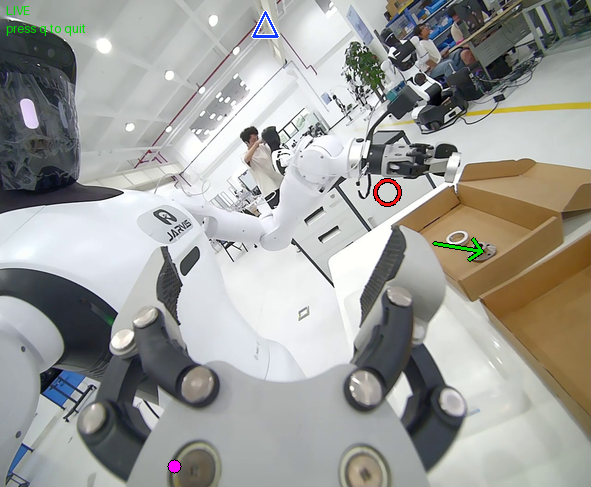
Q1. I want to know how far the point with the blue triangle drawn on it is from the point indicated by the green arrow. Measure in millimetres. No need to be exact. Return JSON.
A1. {"answer_mm": 6140}

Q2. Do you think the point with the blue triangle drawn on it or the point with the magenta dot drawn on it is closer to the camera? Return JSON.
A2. {"answer": "point with the magenta dot drawn on it"}

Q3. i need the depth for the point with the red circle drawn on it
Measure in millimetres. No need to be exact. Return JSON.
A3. {"answer_mm": 1109}

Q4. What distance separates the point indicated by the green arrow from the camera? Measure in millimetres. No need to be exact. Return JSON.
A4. {"answer_mm": 473}

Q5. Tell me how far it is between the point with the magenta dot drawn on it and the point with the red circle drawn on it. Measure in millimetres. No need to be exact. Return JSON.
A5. {"answer_mm": 1222}

